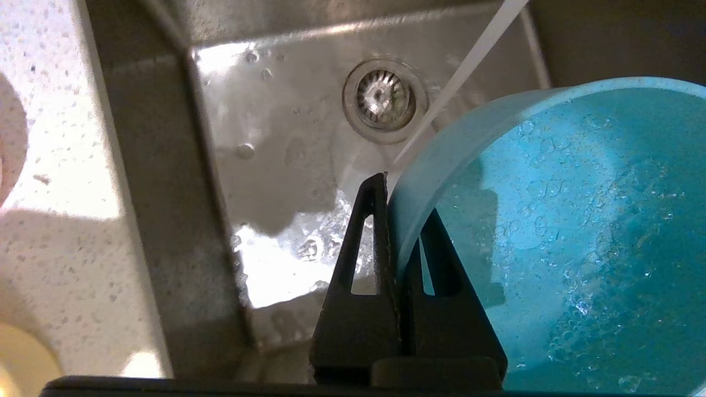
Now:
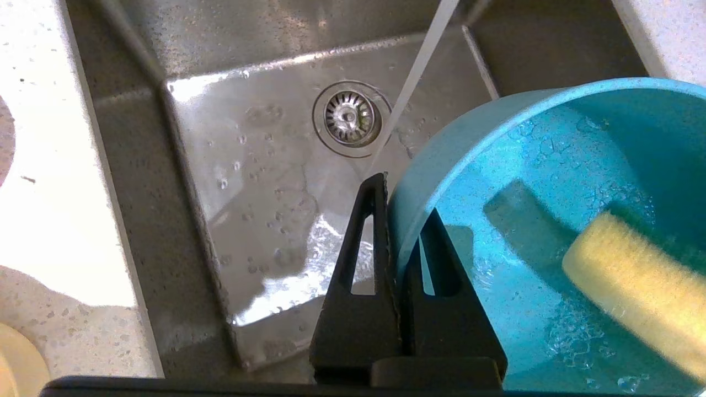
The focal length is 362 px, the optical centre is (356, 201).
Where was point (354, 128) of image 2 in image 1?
[385, 110]
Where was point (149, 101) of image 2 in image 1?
[172, 69]
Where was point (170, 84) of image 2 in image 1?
[195, 52]
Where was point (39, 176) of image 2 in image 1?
[52, 176]
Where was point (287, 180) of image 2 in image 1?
[311, 163]
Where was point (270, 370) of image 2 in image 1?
[285, 352]
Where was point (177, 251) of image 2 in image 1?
[194, 240]
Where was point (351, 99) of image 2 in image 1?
[385, 78]
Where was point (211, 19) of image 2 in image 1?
out of view
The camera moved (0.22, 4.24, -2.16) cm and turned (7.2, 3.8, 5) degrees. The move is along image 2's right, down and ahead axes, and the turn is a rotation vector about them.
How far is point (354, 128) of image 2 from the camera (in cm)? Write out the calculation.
In image 1: (385, 110)
Lens distortion: small
Corrected for the turn = (385, 110) rotated by (-7.2, -3.8, -5) degrees = (355, 156)
Parallax in y = 156 - 128 = 28 px
Pixels from centre = 156 - 201 = -45 px
Depth = (focal length * move down - pixels from centre * move ahead) / parallax = (362 * 4.24 - (-45) * (-2.16)) / 28 = (1534.88 - 97.2) / 28 = 1437.68 / 28 = 51.3 cm
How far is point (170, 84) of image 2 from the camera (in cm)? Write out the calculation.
In image 1: (195, 52)
Lens distortion: small
Corrected for the turn = (195, 52) rotated by (-7.2, -3.8, -5) degrees = (162, 114)
Parallax in y = 114 - 84 = 30 px
Pixels from centre = 114 - 201 = -87 px
Depth = (focal length * move down - pixels from centre * move ahead) / parallax = (362 * 4.24 - (-87) * (-2.16)) / 30 = (1534.88 - 187.92) / 30 = 1346.96 / 30 = 44.9 cm
